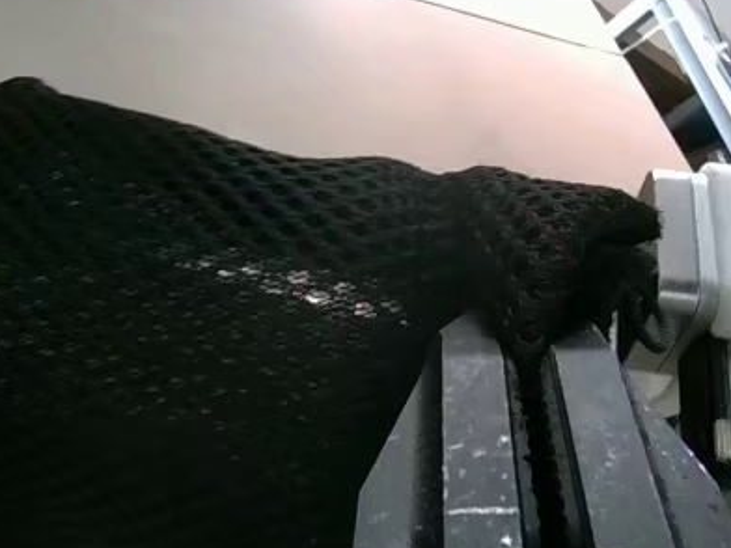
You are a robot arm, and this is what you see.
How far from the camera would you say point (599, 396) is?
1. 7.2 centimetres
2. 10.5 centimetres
1.
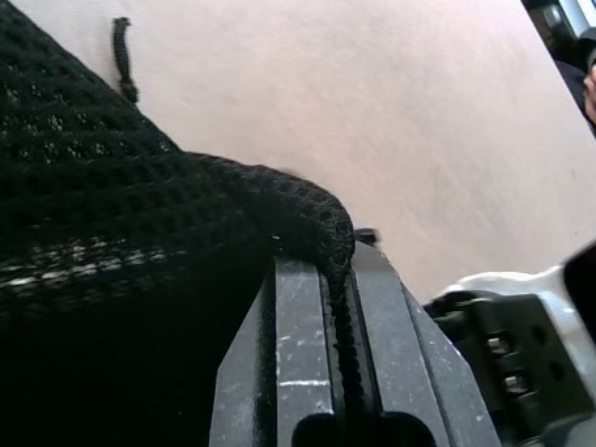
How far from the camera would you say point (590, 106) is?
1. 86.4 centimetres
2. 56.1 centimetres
1.
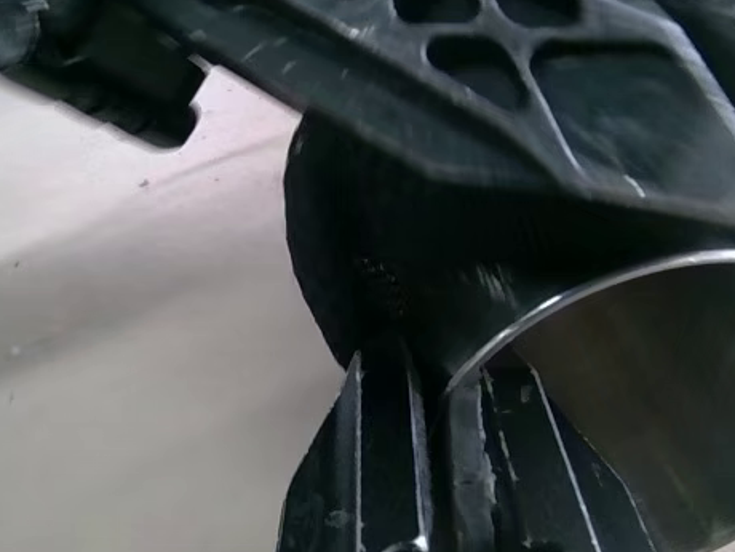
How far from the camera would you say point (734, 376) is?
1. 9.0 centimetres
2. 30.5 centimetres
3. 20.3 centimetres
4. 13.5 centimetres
1.
